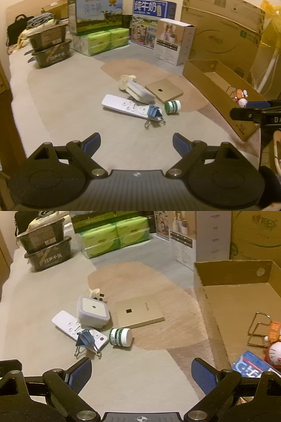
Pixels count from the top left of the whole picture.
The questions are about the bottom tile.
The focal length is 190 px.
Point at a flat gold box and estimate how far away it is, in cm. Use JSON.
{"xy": [140, 313], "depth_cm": 37.7}
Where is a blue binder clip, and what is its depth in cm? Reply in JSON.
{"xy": [86, 341], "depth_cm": 30.5}
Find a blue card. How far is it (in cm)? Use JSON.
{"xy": [250, 365], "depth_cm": 22.4}
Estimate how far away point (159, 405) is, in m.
0.240
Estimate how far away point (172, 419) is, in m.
0.055
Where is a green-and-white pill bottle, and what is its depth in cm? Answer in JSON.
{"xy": [120, 336], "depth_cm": 31.3}
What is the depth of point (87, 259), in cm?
66.0
